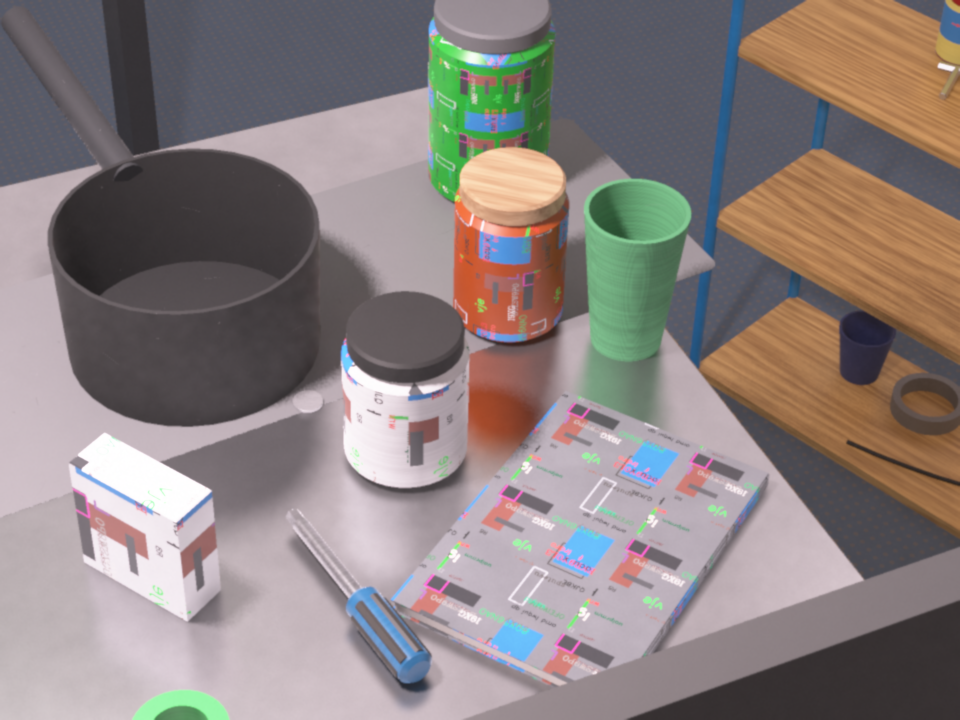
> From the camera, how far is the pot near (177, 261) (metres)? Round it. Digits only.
1.4
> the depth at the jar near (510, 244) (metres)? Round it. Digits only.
1.3
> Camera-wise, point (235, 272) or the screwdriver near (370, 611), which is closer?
screwdriver near (370, 611)
